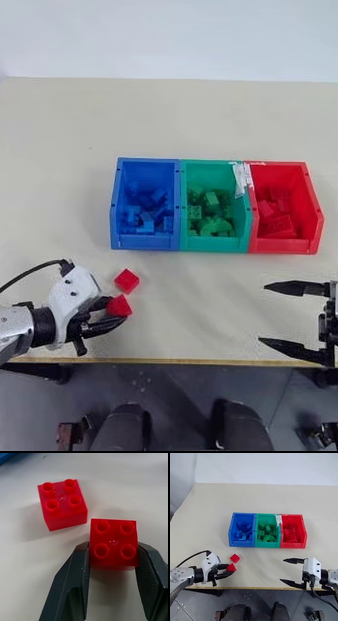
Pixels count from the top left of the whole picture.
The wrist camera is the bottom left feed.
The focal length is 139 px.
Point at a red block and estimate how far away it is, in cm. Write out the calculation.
Location: (113, 543)
Endpoints: (89, 543), (138, 545)
Apparent size = √((138 − 89)² + (545 − 543)²) = 49 px
True size ≈ 3.3 cm
Distance = focal length × true size / apparent size = 139 × 3.3 / 49 = 9.4 cm
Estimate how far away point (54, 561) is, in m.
0.109
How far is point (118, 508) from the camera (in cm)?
12.6
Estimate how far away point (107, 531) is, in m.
0.098
